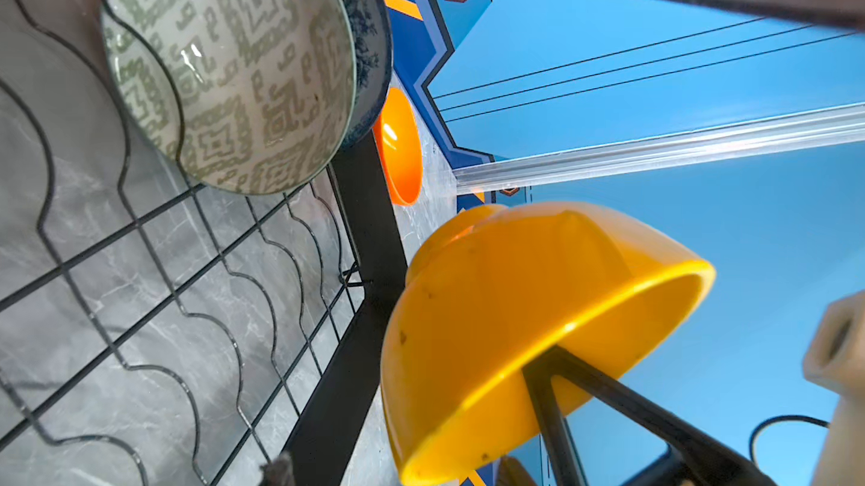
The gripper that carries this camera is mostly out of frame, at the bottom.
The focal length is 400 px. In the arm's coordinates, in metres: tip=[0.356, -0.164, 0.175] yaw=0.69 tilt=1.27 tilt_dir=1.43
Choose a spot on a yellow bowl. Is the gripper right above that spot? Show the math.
Yellow bowl: pixel (527, 279)
Where the gripper would land: (3, 438)
Error right in the picture ≈ 0.008 m
Error up in the picture ≈ 0.044 m
Picture right, in the arm's axes = (cos(yaw), sin(yaw)) = (cos(0.69), sin(0.69)) = (0.771, 0.637)
Picture up, in the arm's axes = (-sin(yaw), cos(yaw)) = (-0.637, 0.771)
Move = error right × picture right + error up × picture up = 0.008 × (0.771, 0.637) + 0.044 × (-0.637, 0.771) = (-0.022, 0.039) m
Target = tip + move = (0.356, -0.164) + (-0.022, 0.039) = (0.334, -0.125) m
Length of the move = √((-0.022)² + 0.039²) = 0.045 m
Lined up (within 0.02 m)? 0.045 ≥ 0.02, so no
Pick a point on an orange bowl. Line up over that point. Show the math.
Orange bowl: pixel (398, 136)
Where the gripper would land: (3, 438)
Error right in the picture ≈ 0.286 m
Error up in the picture ≈ 0.252 m
Picture right, in the arm's axes = (cos(yaw), sin(yaw)) = (cos(0.69), sin(0.69)) = (0.771, 0.637)
Picture up, in the arm's axes = (-sin(yaw), cos(yaw)) = (-0.637, 0.771)
Move = error right × picture right + error up × picture up = 0.286 × (0.771, 0.637) + 0.252 × (-0.637, 0.771) = (0.060, 0.376) m
Target = tip + move = (0.356, -0.164) + (0.060, 0.376) = (0.416, 0.212) m
Length of the move = √(0.060² + 0.376²) = 0.381 m
Lined up to begin with (within 0.02 m)? 0.381 ≥ 0.02, so no
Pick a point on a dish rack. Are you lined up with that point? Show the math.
Dish rack: pixel (105, 329)
Where the gripper would land: (3, 438)
Error right in the picture ≈ 0.032 m
Error up in the picture ≈ 0.040 m
Picture right, in the arm's axes = (cos(yaw), sin(yaw)) = (cos(0.69), sin(0.69)) = (0.771, 0.637)
Picture up, in the arm's axes = (-sin(yaw), cos(yaw)) = (-0.637, 0.771)
Move = error right × picture right + error up × picture up = 0.032 × (0.771, 0.637) + 0.040 × (-0.637, 0.771) = (-0.001, 0.051) m
Target = tip + move = (0.356, -0.164) + (-0.001, 0.051) = (0.355, -0.113) m
Length of the move = √((-0.001)² + 0.051²) = 0.051 m
Lined up (within 0.02 m)? 0.051 ≥ 0.02, so no
